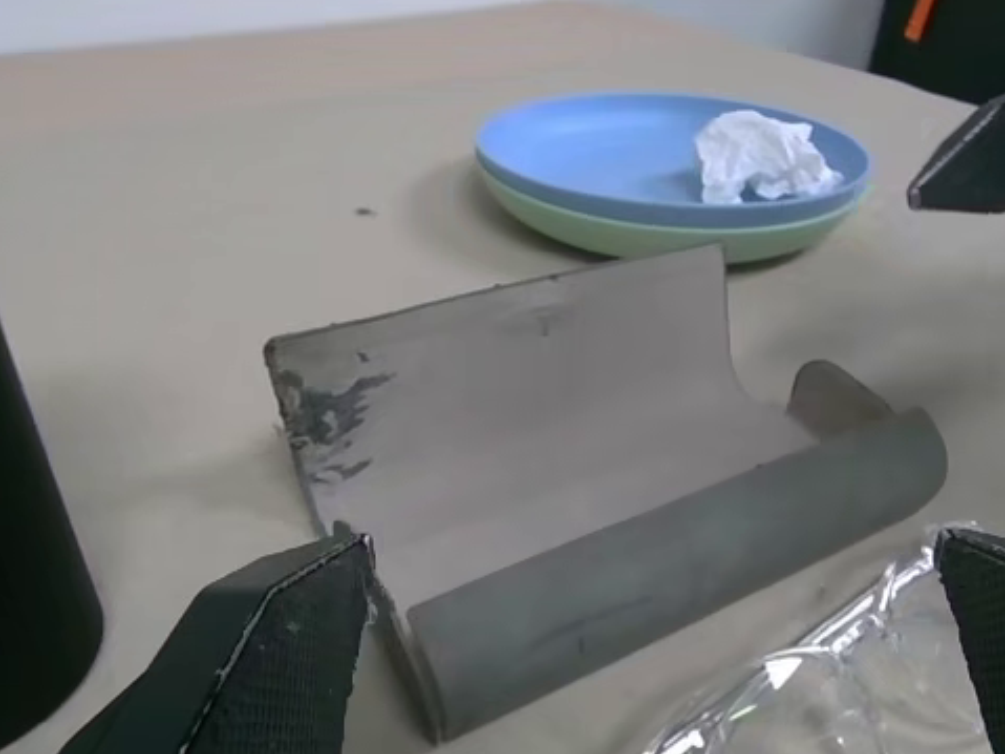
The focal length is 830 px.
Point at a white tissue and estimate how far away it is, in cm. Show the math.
Pixel: (745, 150)
Endpoints: (701, 160), (814, 148)
Size in pixels = sqrt((814 - 701)^2 + (160 - 148)^2) = 114 px
Physical size ≈ 5.3 cm
Depth = focal length * physical size / size in pixels = 830 * 5.3 / 114 = 38.6 cm
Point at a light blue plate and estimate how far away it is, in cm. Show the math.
Pixel: (607, 156)
Endpoints: (476, 148), (868, 171)
Size in pixels = sqrt((868 - 476)^2 + (171 - 148)^2) = 393 px
Physical size ≈ 18.5 cm
Depth = focal length * physical size / size in pixels = 830 * 18.5 / 393 = 39.1 cm
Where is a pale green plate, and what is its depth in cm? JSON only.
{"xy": [607, 236], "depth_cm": 33.9}
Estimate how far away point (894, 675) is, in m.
0.193
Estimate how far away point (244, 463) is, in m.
0.239
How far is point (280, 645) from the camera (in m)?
0.076
